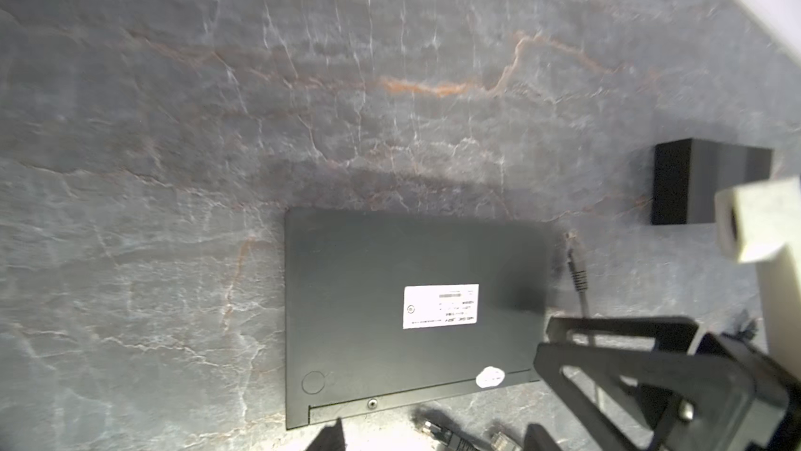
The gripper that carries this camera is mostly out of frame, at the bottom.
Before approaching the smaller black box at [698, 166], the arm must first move 22.5 centimeters to the right and 3.7 centimeters up.
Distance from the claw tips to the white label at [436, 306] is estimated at 9.1 centimeters.
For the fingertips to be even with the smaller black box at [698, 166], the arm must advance 20.5 centimeters.
